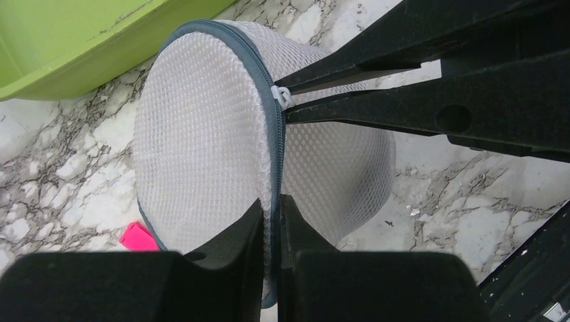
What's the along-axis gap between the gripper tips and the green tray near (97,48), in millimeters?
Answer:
~146 mm.
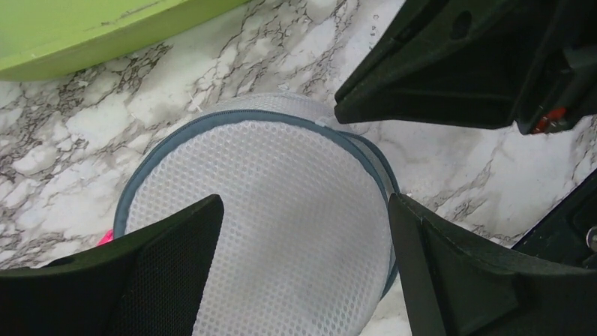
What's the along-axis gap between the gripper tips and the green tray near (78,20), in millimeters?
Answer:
~222 mm.
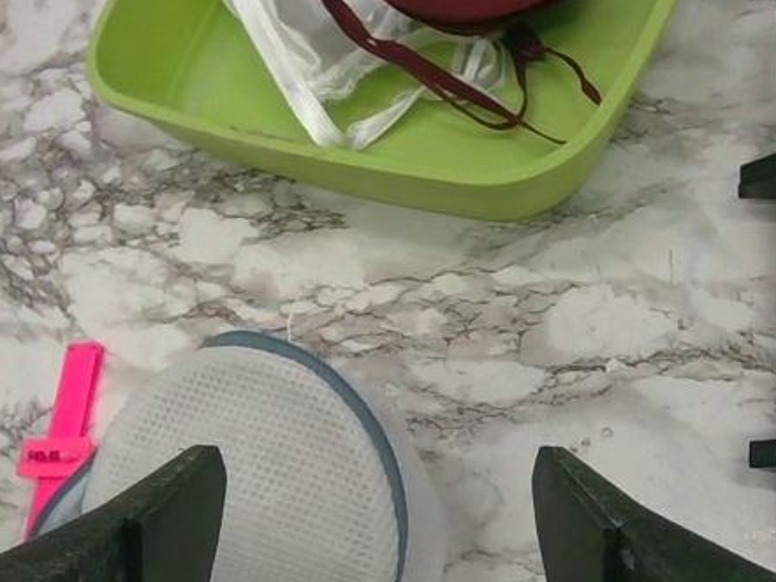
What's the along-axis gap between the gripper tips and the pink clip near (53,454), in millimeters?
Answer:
~185 mm.
